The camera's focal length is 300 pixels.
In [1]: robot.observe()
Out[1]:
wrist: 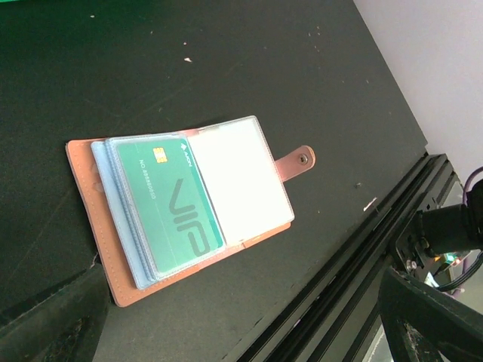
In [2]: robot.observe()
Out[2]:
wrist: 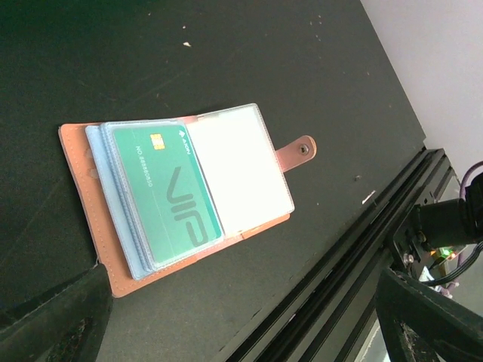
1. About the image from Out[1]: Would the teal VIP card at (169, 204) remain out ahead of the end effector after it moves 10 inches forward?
no
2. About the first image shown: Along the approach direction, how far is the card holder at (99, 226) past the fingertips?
2.8 inches
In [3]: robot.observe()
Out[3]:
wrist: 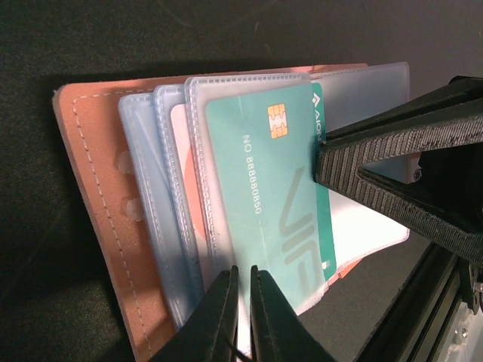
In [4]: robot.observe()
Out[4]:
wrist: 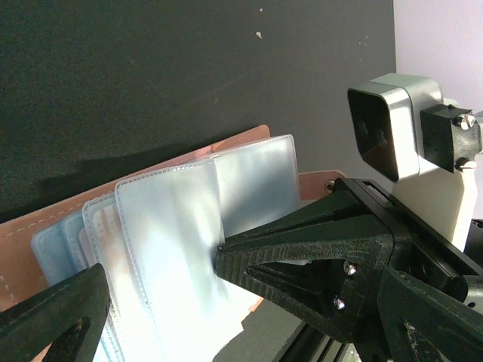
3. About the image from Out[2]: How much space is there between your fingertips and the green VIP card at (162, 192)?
4.3 inches
